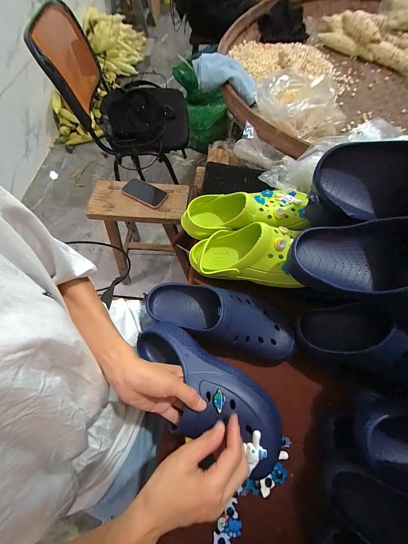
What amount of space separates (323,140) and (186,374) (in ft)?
1.771

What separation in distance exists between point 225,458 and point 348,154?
0.452 meters

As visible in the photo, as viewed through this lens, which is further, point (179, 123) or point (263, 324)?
point (179, 123)

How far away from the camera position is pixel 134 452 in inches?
16.91

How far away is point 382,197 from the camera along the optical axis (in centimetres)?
37.2

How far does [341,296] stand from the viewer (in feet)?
1.270

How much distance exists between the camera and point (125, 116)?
1183mm

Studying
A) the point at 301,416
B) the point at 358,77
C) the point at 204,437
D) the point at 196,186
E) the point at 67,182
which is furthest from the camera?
the point at 67,182

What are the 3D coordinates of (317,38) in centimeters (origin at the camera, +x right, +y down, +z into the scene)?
(45.8, -94.7, 88.2)

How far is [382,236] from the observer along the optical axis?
0.313 m

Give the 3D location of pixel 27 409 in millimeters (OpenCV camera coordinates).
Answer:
(-163, 126, 200)

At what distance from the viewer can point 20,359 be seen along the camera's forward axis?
18.5 centimetres

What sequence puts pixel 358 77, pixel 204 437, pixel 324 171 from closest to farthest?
1. pixel 204 437
2. pixel 324 171
3. pixel 358 77

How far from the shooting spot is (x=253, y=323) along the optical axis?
1.281ft

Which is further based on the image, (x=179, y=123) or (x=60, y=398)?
(x=179, y=123)

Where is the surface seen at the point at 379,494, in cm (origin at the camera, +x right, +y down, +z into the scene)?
(22.1, 28.0, 27.3)

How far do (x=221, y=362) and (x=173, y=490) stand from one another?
0.161 m

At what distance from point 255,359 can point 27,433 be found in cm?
32.8

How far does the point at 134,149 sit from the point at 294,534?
125.9 cm

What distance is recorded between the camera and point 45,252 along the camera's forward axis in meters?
0.282

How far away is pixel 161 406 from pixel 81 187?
1.716 metres

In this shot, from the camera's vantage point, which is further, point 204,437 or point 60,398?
point 204,437

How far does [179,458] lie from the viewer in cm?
24.9
